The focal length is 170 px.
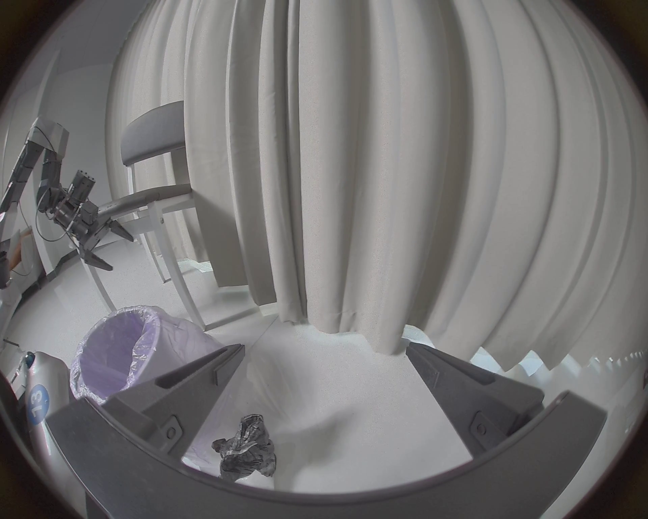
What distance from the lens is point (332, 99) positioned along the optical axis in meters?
0.218

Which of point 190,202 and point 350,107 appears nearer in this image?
point 350,107

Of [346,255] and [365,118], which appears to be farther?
[346,255]

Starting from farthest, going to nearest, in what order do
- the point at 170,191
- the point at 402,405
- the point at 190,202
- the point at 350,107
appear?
1. the point at 190,202
2. the point at 170,191
3. the point at 402,405
4. the point at 350,107

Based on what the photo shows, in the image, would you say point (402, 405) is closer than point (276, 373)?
Yes

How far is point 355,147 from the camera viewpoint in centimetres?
27.3

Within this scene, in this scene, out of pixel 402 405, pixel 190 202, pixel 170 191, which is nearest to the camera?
pixel 402 405

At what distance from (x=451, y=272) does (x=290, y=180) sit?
40.1 cm

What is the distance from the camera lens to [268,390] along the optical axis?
0.350 metres

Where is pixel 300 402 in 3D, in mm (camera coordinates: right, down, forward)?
(-52, 323, 327)

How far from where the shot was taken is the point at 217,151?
434 millimetres

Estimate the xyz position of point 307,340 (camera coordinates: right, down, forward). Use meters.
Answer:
(-0.046, 0.238, 0.491)

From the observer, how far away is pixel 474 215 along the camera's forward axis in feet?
0.830

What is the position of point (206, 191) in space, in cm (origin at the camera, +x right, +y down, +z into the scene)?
(-38.5, -22.5, 48.8)

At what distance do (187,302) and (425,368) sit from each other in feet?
1.913

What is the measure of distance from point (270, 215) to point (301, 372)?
15.22 inches

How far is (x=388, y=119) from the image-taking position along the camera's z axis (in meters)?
0.211

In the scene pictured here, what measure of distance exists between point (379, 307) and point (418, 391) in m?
0.241

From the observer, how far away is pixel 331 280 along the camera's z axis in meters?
0.393

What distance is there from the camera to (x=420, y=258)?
0.285m

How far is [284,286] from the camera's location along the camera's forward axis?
437 millimetres

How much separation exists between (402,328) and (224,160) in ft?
2.235

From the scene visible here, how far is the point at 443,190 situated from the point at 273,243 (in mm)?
369
